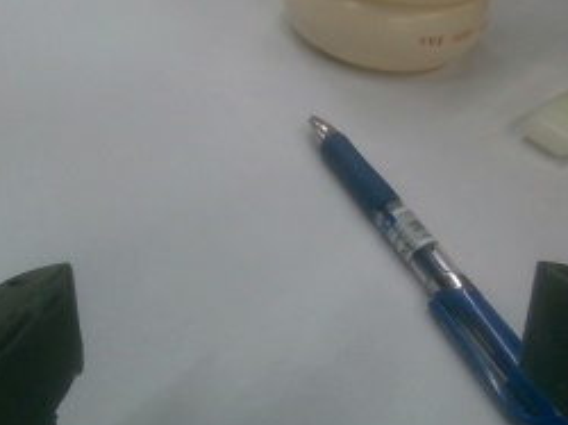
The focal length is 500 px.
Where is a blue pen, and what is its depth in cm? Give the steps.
Location: (473, 326)
Edges: (434, 316), (473, 289)
Apparent size = √((473 - 434)² + (316 - 289)²) = 47 px
True size ≈ 1.4 cm
Distance = focal length · true size / apparent size = 500 · 1.4 / 47 = 14.9 cm
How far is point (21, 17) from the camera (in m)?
0.25
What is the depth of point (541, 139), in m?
0.20
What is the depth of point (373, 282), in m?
0.16
